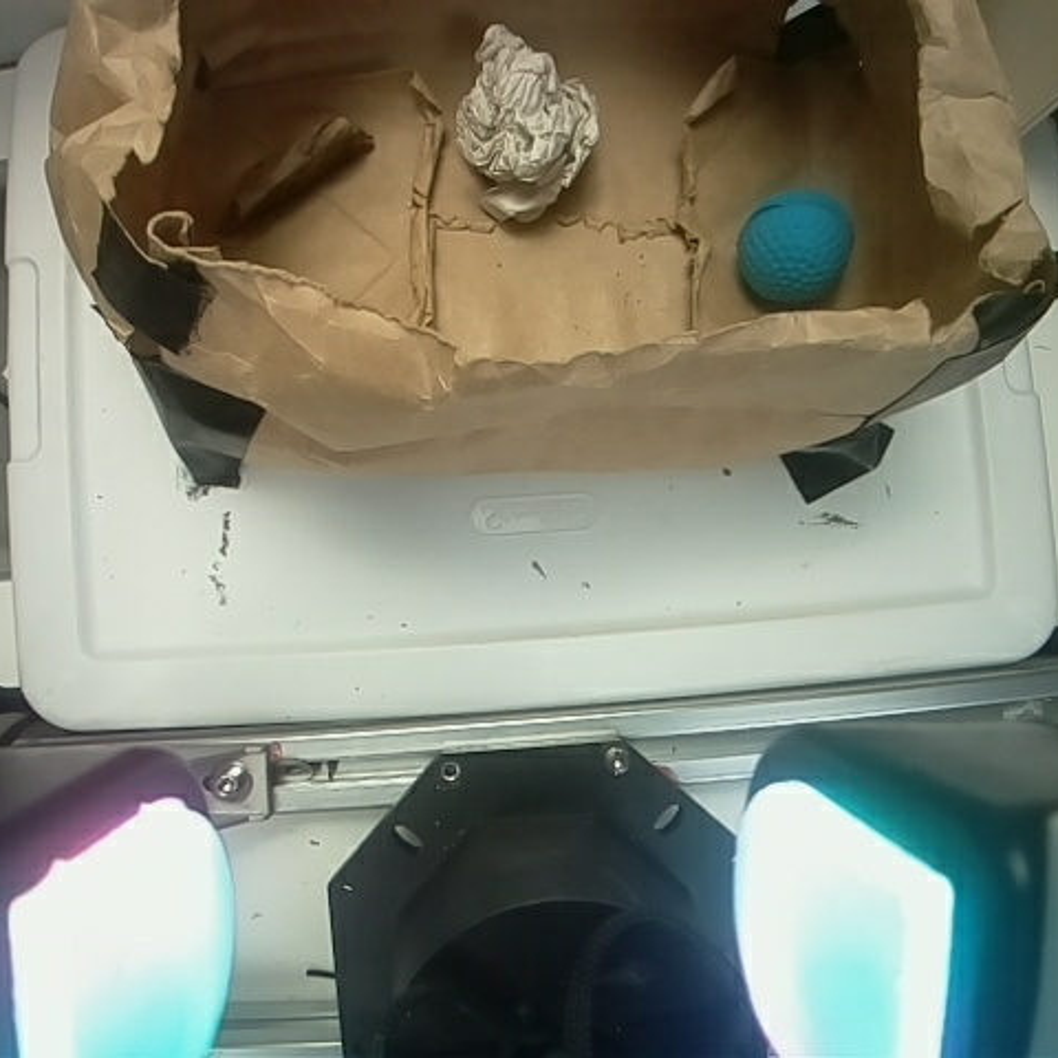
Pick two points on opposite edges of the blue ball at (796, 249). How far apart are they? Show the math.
Actual size ~ 3.9 cm
Edge pixels: (739, 249), (851, 249)
Size in pixels = 851 - 739 = 112 px
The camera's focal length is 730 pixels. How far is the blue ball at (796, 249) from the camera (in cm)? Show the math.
Depth = focal length * actual size / size in pixels = 730 * 3.9 / 112 = 25.4 cm
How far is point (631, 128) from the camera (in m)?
0.280
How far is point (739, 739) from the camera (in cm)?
26.4
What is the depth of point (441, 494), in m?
0.271
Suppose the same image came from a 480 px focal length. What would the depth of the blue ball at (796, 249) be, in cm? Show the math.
Depth = focal length * actual size / size in pixels = 480 * 3.9 / 112 = 16.7 cm
